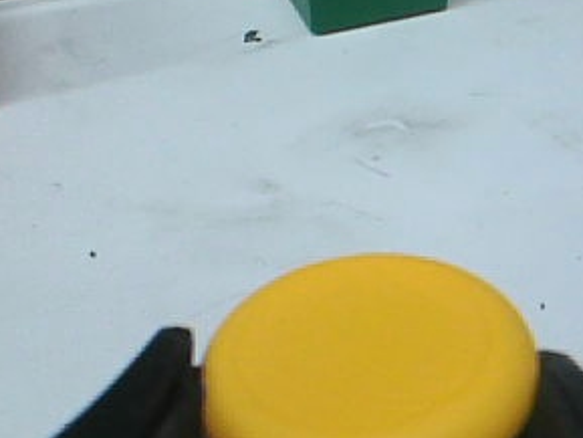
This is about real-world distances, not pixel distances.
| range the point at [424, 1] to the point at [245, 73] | 2.6 inches |
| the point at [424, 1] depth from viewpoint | 12.7 inches |
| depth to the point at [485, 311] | 4.4 inches |
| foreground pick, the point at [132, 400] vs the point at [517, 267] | The point at [132, 400] |
